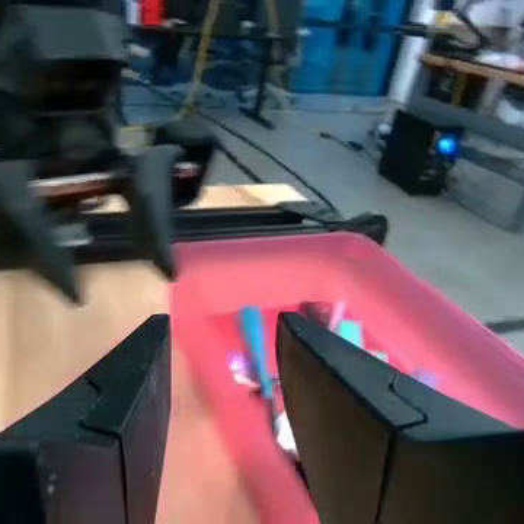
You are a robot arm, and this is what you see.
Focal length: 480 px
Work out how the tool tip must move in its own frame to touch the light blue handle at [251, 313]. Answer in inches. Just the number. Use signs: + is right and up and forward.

(1.6, -5.4, 11.2)

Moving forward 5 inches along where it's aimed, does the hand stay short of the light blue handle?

Yes

